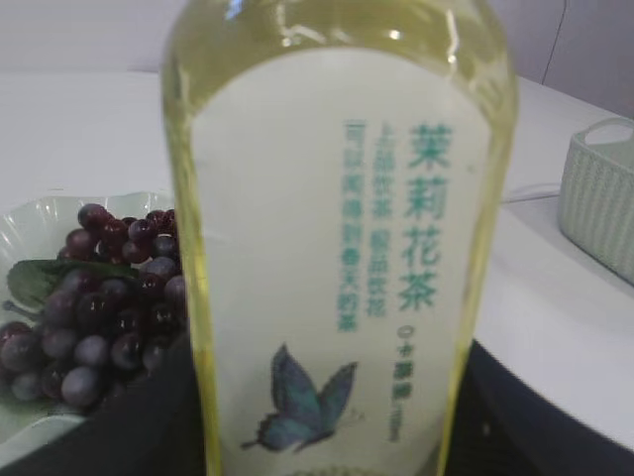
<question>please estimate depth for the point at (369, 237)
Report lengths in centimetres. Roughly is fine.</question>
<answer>7 cm</answer>
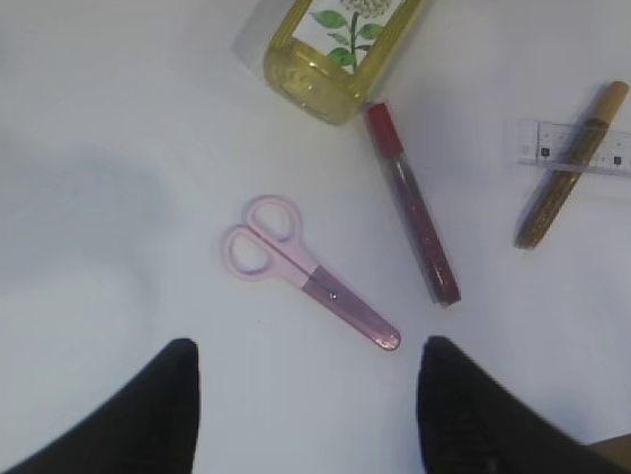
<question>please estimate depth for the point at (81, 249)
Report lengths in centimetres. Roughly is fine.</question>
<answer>31 cm</answer>
